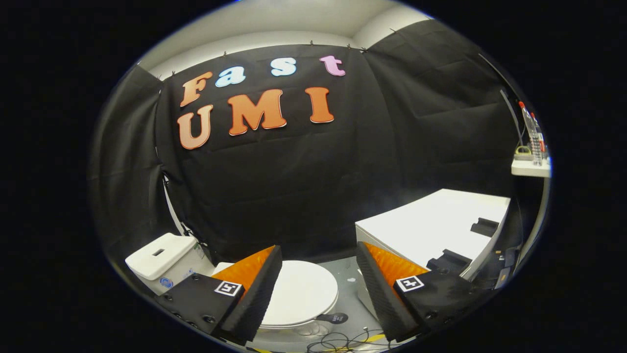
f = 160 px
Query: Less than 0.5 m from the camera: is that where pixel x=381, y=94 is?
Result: no
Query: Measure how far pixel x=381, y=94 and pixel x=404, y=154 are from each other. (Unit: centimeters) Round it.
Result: The estimated distance from pixel x=404, y=154 to pixel x=381, y=94 is 60 cm.
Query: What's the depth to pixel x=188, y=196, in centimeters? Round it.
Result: Pixel x=188, y=196 lies at roughly 103 cm from the camera.
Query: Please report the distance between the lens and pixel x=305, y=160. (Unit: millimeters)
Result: The estimated depth of pixel x=305, y=160 from the camera is 1055 mm.
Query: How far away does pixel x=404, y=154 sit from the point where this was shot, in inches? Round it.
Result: The distance from the camera to pixel x=404, y=154 is 43 in.
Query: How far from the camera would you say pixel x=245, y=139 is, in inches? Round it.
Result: Along the camera's viewing axis, pixel x=245, y=139 is 37 in out.
